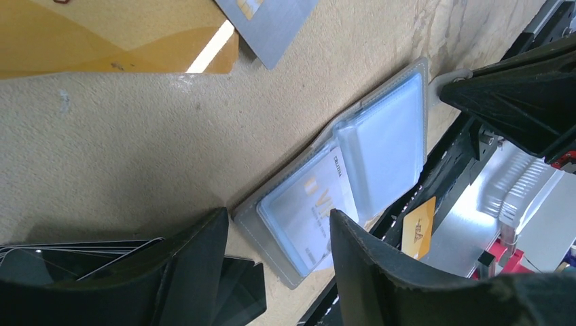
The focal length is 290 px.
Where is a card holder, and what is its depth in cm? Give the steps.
Position in the image: (356, 169)
Edges: (262, 255), (426, 104)
Apparent span = sqrt((426 - 262)^2 + (255 - 104)^2) = 223 px
Real span: about 15.5 cm
Depth = focal length * real span / apparent span = 290 * 15.5 / 223 = 20.2 cm
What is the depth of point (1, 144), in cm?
8.6
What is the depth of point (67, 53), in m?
0.078
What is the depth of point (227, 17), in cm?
9.9
